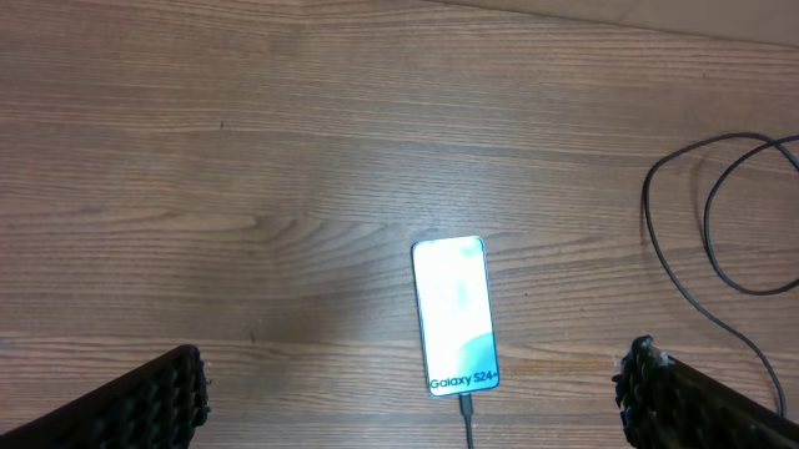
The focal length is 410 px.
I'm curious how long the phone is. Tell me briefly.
Estimated 156 millimetres.

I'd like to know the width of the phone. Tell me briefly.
Close to 74 millimetres.

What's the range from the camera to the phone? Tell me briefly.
Somewhere near 421 millimetres.

